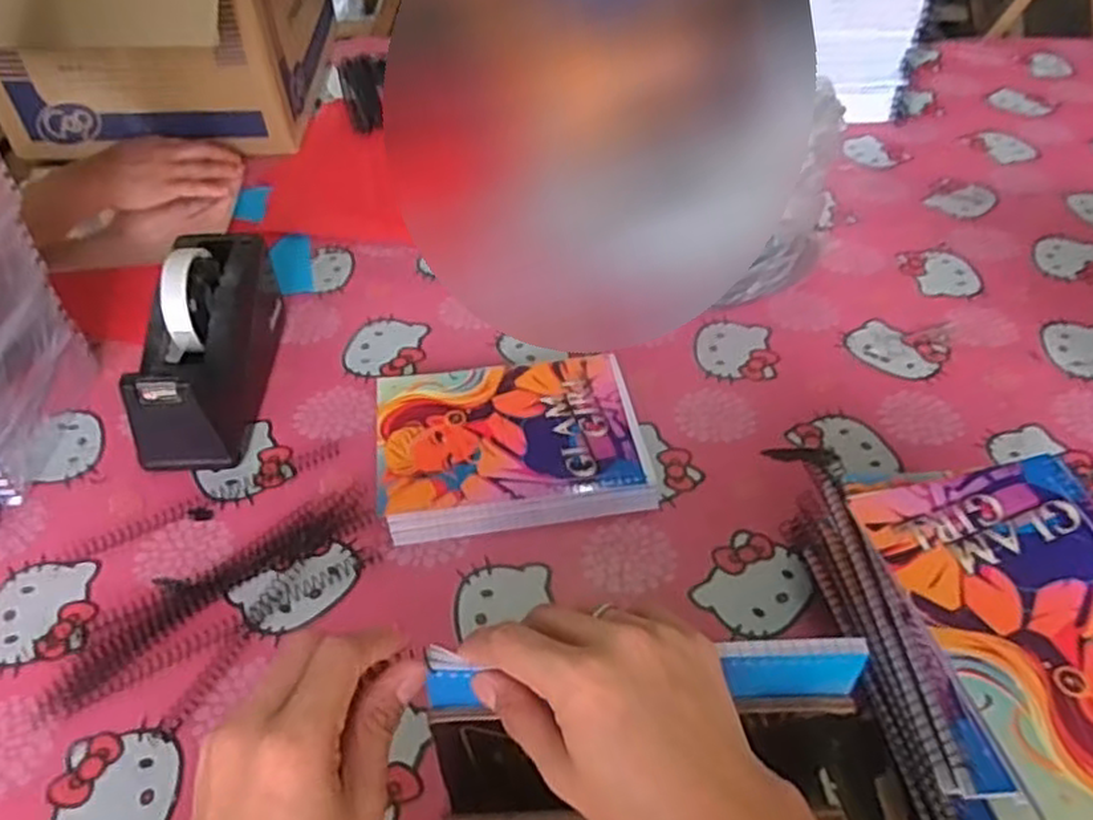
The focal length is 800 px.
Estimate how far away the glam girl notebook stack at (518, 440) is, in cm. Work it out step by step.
Opposite edges: (375, 463), (639, 427)
Real span ~ 20.9 cm
Span in the image = sqrt((639 - 375)**2 + (463 - 427)**2) = 266 px
Distance from the camera = focal length * real span / span in the image = 800 * 20.9 / 266 = 62.9 cm
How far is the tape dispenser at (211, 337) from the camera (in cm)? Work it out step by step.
Opposite edges: (243, 233), (164, 470)
Real span ~ 20.3 cm
Span in the image = sqrt((243 - 164)**2 + (470 - 233)**2) = 250 px
Distance from the camera = focal length * real span / span in the image = 800 * 20.3 / 250 = 65.0 cm
